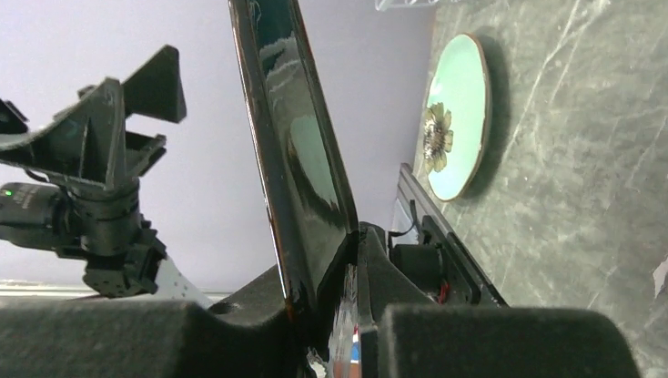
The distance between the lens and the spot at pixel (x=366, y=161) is 0.770 meters.
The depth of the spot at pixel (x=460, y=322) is 0.032 meters.
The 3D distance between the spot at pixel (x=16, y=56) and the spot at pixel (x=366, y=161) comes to 0.616 meters.
